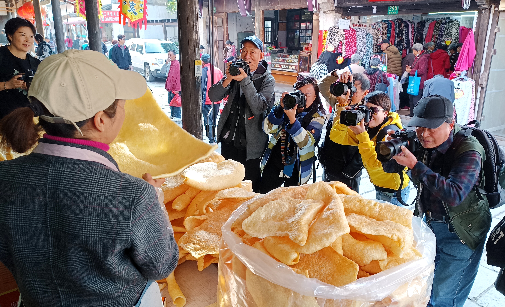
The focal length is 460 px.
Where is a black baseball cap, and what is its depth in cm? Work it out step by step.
Location: (431, 112)
Edge pixels: (408, 122), (452, 102)
Apparent size = √((452 - 408)² + (122 - 102)²) = 48 px
True size ≈ 22.0 cm
Depth = focal length × true size / apparent size = 460 × 22.0 / 48 = 210.8 cm
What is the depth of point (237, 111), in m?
3.099
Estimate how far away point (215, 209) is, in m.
1.898
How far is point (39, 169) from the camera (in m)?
1.273
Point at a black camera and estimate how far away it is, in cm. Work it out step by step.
Location: (397, 145)
Edge pixels: (377, 153), (416, 137)
Apparent size = √((416 - 377)² + (153 - 137)²) = 42 px
True size ≈ 20.3 cm
Depth = focal length × true size / apparent size = 460 × 20.3 / 42 = 222.3 cm
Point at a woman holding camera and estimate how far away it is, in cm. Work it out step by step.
Location: (293, 136)
Edge pixels: (278, 187), (310, 77)
Apparent size = √((310 - 278)² + (187 - 77)²) = 115 px
True size ≈ 73.7 cm
Depth = focal length × true size / apparent size = 460 × 73.7 / 115 = 294.8 cm
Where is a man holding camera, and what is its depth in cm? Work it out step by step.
Location: (245, 108)
Edge pixels: (248, 37), (253, 190)
Apparent size = √((253 - 248)² + (190 - 37)²) = 153 px
True size ≈ 102.7 cm
Depth = focal length × true size / apparent size = 460 × 102.7 / 153 = 308.8 cm
